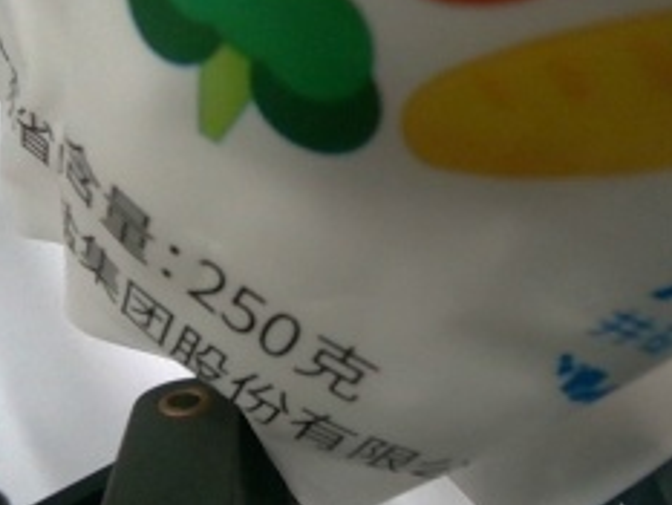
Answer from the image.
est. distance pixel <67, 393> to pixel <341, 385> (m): 0.106
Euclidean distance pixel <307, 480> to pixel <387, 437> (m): 0.016
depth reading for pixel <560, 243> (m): 0.048
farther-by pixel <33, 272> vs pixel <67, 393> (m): 0.027
